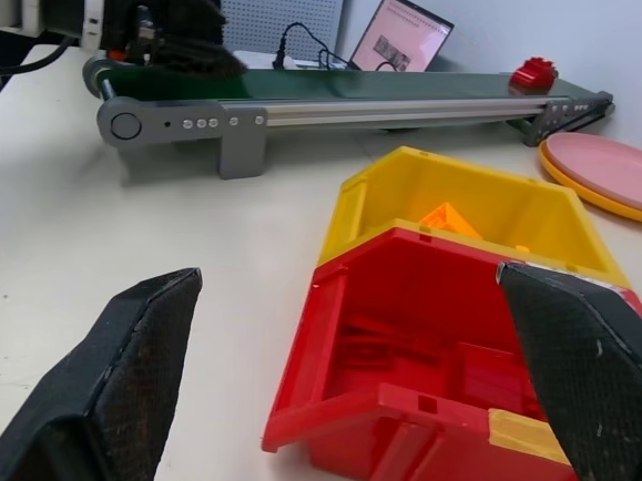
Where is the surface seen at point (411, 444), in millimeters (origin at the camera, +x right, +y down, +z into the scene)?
(33, 75, 161)

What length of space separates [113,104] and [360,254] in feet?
0.694

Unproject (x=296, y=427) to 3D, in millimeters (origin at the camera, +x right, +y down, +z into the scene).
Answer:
(-10, 75, 174)

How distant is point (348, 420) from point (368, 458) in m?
0.039

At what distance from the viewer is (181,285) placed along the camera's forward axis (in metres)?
0.091

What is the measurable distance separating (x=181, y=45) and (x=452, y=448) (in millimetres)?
311

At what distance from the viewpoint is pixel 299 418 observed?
0.175 meters

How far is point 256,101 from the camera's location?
37.9 cm

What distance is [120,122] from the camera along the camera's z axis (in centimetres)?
32.1

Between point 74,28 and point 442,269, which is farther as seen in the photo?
point 74,28

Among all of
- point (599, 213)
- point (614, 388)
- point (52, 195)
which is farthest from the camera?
point (599, 213)

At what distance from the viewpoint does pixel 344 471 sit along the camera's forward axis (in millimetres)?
203

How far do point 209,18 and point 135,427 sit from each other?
0.318 metres

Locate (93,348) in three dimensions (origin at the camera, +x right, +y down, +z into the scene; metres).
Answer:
(-0.035, 0.017, 0.067)

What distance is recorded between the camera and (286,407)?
0.196 meters

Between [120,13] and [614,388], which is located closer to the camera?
[614,388]

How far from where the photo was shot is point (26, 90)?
1.541 feet

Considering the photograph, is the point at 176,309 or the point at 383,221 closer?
the point at 176,309

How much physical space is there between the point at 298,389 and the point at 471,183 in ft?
0.708

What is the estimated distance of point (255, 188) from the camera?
15.83 inches

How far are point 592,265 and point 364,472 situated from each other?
0.602ft

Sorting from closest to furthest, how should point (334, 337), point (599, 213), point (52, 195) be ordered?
point (334, 337) → point (52, 195) → point (599, 213)

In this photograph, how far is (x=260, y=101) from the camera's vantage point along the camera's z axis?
38.0cm
